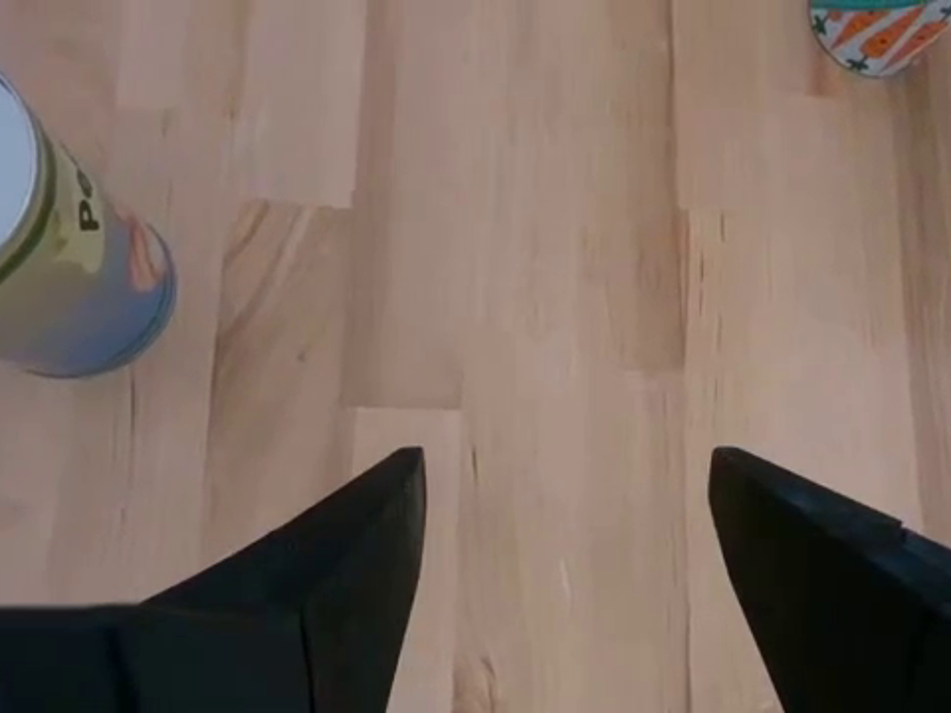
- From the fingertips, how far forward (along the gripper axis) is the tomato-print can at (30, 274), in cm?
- 5.8cm
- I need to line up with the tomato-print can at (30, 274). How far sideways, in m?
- Left by 0.130m
